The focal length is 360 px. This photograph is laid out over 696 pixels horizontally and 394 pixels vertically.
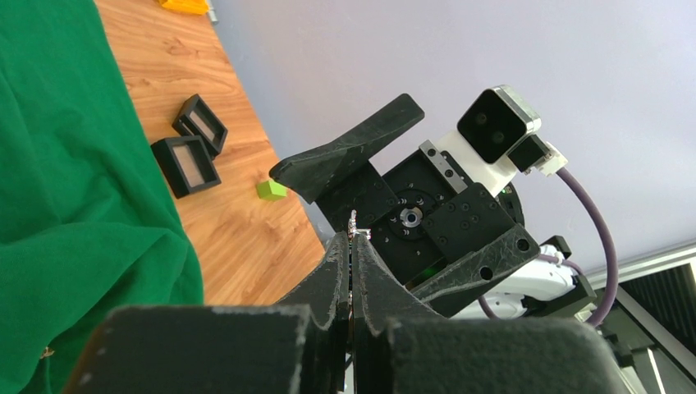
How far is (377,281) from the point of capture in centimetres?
9.5

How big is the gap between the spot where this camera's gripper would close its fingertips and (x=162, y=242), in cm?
13.0

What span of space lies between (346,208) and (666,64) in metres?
0.706

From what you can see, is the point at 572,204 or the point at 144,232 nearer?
the point at 144,232

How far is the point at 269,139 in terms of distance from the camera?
0.782m

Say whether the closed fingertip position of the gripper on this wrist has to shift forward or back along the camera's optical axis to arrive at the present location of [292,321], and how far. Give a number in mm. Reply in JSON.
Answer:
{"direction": "back", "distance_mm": 115}

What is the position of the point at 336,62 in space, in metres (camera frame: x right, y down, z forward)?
(-0.036, -0.277, 0.713)

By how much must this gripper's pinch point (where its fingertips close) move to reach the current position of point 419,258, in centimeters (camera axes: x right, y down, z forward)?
(4.7, 2.3, 9.8)

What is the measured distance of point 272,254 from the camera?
56.2 centimetres

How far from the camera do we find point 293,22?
2.308ft

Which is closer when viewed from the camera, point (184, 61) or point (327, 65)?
point (184, 61)

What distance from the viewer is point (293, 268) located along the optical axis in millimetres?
603

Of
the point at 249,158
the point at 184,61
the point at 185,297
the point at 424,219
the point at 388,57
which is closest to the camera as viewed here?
the point at 424,219

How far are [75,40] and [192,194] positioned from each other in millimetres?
194

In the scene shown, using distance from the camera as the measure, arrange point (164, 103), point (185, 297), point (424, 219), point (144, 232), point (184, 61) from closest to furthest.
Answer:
point (144, 232)
point (424, 219)
point (185, 297)
point (164, 103)
point (184, 61)

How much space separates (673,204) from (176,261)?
86.6cm

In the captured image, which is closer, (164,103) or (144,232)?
(144,232)

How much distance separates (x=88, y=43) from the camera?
14.56 inches

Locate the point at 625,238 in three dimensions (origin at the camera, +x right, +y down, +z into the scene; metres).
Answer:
(0.554, 0.078, 0.719)

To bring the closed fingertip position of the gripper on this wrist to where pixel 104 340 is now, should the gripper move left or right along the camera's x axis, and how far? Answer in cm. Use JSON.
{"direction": "left", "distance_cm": 2.2}

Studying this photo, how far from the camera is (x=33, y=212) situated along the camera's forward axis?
0.255 metres

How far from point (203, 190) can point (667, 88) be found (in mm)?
794

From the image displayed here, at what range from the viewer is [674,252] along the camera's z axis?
0.691 m

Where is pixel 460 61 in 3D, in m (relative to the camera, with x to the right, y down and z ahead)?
(0.203, -0.266, 0.675)

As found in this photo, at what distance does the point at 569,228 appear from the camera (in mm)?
732

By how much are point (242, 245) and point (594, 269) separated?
2.359 feet

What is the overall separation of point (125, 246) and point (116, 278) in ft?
0.061
